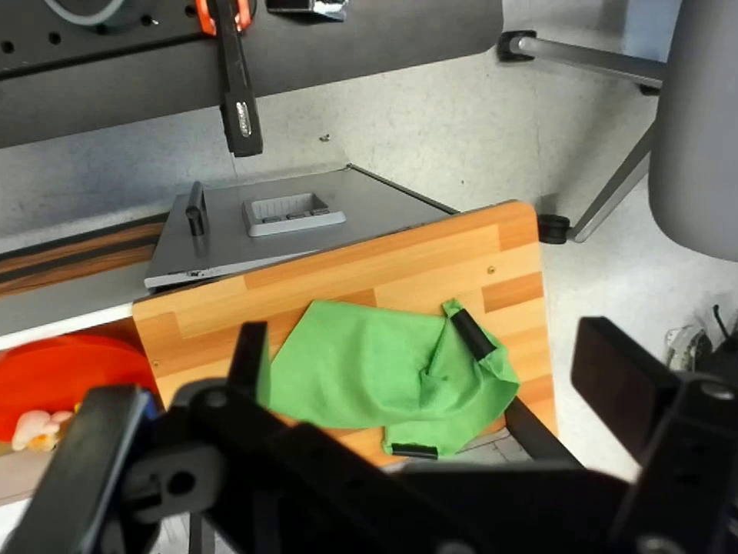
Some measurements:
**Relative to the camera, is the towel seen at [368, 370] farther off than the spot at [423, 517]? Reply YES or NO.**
YES.

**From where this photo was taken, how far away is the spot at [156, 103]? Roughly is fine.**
331 millimeters.

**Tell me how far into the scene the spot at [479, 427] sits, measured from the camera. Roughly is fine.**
584 millimeters.

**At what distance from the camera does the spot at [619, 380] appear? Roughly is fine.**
141 millimeters.

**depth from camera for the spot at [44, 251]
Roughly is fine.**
906 millimeters.

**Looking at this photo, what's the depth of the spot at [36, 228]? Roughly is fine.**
984 millimeters.

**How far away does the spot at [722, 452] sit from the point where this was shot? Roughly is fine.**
95 millimeters.

